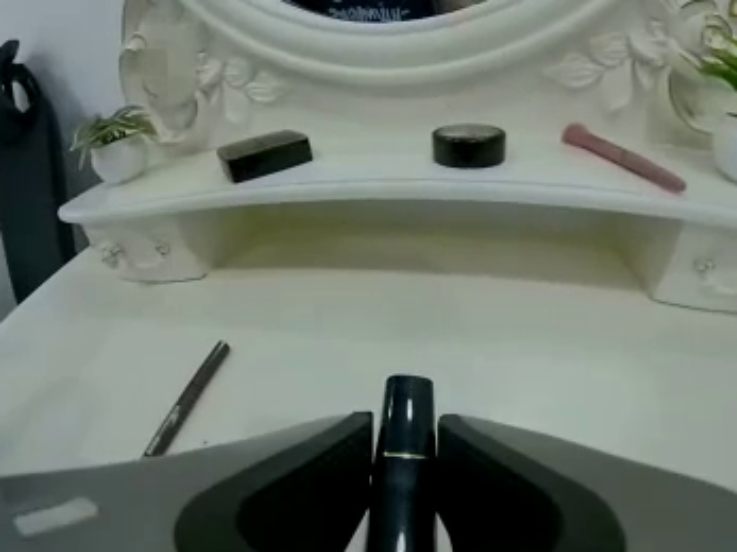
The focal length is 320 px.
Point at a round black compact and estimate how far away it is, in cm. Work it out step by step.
Location: (468, 147)
Edges: (432, 146), (504, 146)
Span in the image = 504 - 432 = 72 px
Actual span ~ 4.6 cm
Distance = focal length * actual span / span in the image = 320 * 4.6 / 72 = 20.4 cm
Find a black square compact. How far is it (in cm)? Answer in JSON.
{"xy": [262, 156], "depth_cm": 21.0}
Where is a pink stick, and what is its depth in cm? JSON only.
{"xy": [623, 162], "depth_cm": 18.5}
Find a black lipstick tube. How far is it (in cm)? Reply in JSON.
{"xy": [402, 493], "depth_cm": 8.5}
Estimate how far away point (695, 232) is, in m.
0.17
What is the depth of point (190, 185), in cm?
22.4
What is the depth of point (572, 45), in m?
0.21
